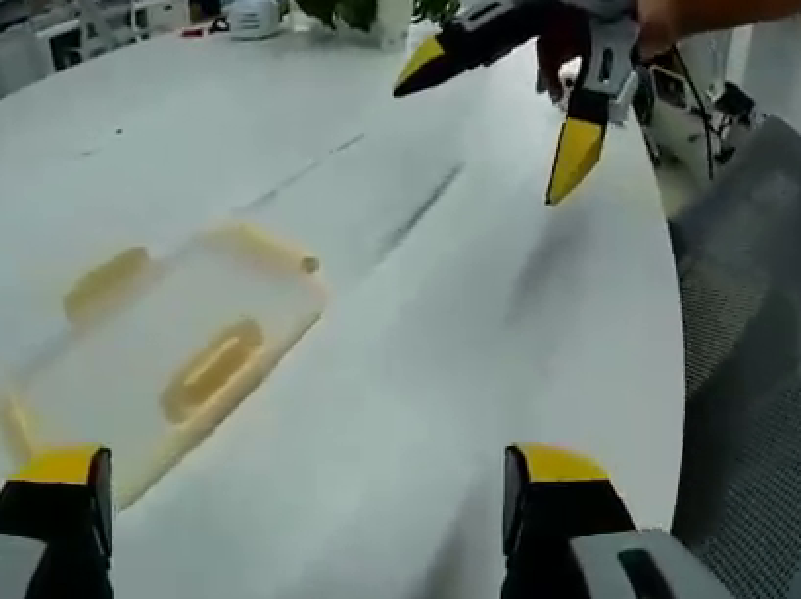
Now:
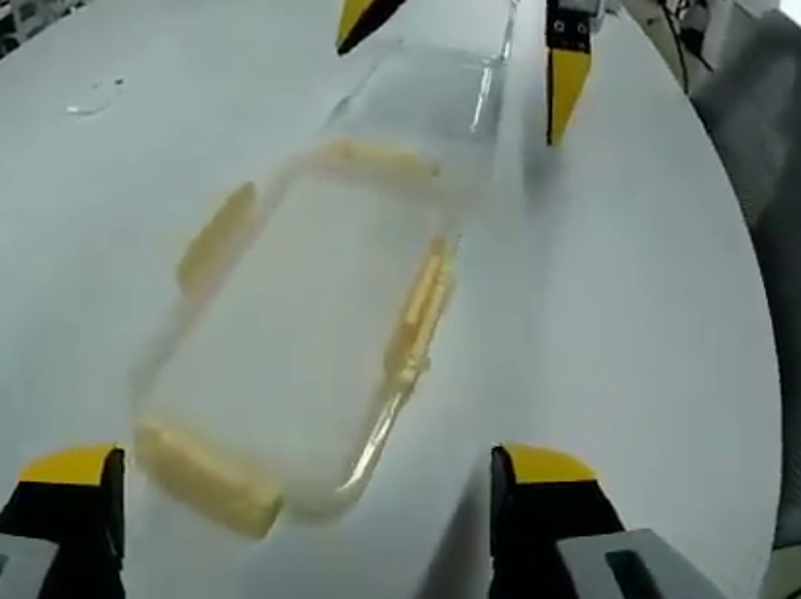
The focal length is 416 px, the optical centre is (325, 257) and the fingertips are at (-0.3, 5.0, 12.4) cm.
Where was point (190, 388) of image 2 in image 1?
[51, 395]
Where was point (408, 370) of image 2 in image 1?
[198, 420]
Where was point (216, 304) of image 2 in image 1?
[95, 336]
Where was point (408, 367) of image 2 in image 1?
[198, 416]
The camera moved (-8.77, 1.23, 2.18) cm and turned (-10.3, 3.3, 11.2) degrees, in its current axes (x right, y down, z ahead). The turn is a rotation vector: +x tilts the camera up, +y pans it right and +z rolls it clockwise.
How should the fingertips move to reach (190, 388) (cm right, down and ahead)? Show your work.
Same point in image 1: (51, 395)
Lens distortion: too large to triangulate
Estimated depth ≈ 16.5 cm
Right of the camera ≈ -5.7 cm
Down from the camera ≈ 5.6 cm
Offset = (right, down, depth) - fingertips = (-5.7, 5.6, 16.5) - (-0.3, 5.0, 12.4) = (-5.4, 0.6, 4.1) cm
Between the fingers? no
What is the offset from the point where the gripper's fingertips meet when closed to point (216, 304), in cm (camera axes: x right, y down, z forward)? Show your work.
Same point in image 1: (95, 336)
Lens distortion: too large to triangulate
Estimated depth ≈ 19.1 cm
Right of the camera = (x - centre x) × depth / focal length = (216 - 325) × 19.1 / 416 = -5.0 cm
Down from the camera = (y - centre y) × depth / focal length = (304 - 257) × 19.1 / 416 = 2.2 cm
Offset = (right, down, depth) - fingertips = (-5.0, 2.2, 19.1) - (-0.3, 5.0, 12.4) = (-4.7, -2.8, 6.7) cm
Between the fingers? no
